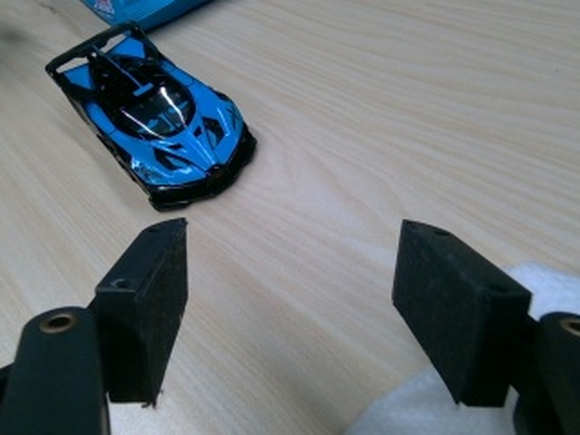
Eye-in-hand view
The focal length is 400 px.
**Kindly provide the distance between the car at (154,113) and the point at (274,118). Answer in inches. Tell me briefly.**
Straight-line distance, the car at (154,113) to the point at (274,118): 2.7 in.

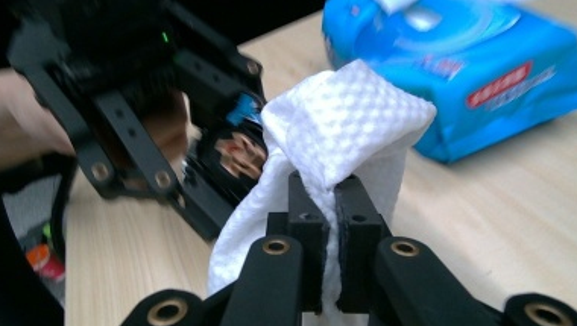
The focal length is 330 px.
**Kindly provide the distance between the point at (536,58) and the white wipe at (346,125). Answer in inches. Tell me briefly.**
Straight-line distance, the point at (536,58) to the white wipe at (346,125): 7.8 in.

